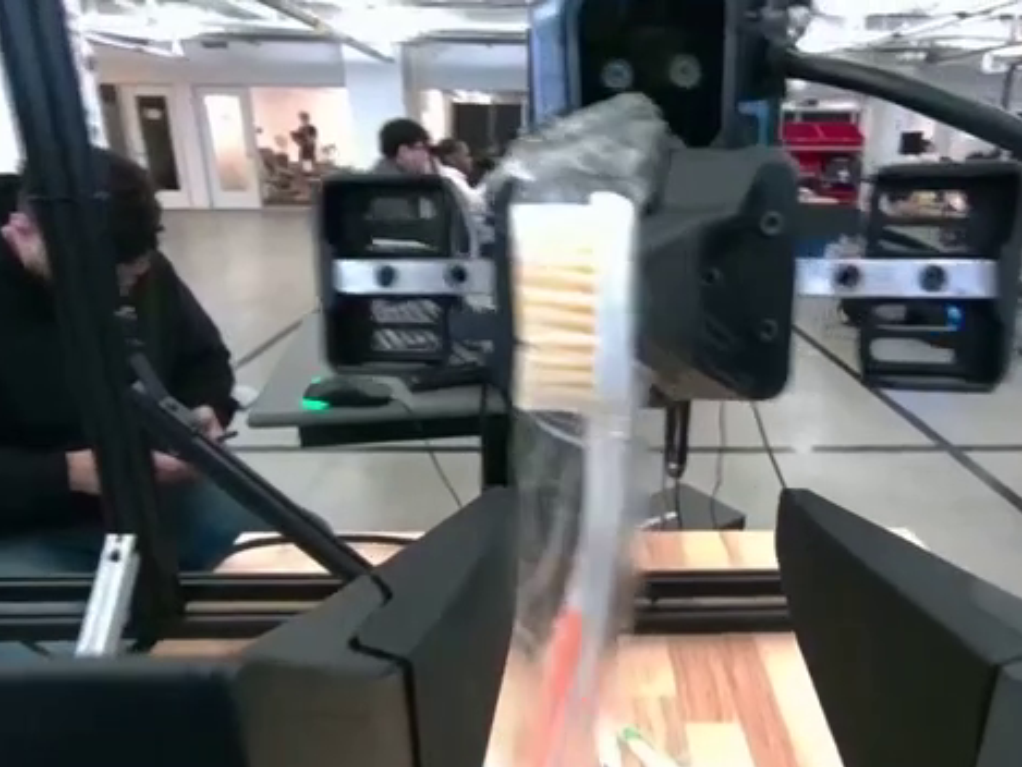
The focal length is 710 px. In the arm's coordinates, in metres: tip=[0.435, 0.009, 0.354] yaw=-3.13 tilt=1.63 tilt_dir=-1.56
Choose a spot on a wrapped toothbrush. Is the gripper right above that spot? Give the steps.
Wrapped toothbrush: pixel (572, 286)
Spot straight below the gripper: (650, 514)
Gap right in the picture ≈ -0.012 m
Gap up in the picture ≈ 0.001 m
Picture right, in the arm's axes = (cos(yaw), sin(yaw)) = (cos(-3.13), sin(-3.13)) = (-1.000, -0.012)
Picture up, in the arm's axes = (-sin(yaw), cos(yaw)) = (0.012, -1.000)
Move = gap right · picture right + gap up · picture up = -0.012 · (-1.000, -0.012) + 0.001 · (0.012, -1.000) = (0.012, -0.001) m
Target = tip + move = (0.435, 0.009) + (0.012, -0.001) = (0.447, 0.008) m
Length of the move = √(0.012² + (-0.001)²) = 0.012 m
Lined up (within 0.02 m)? 0.012 < 0.02, so yes
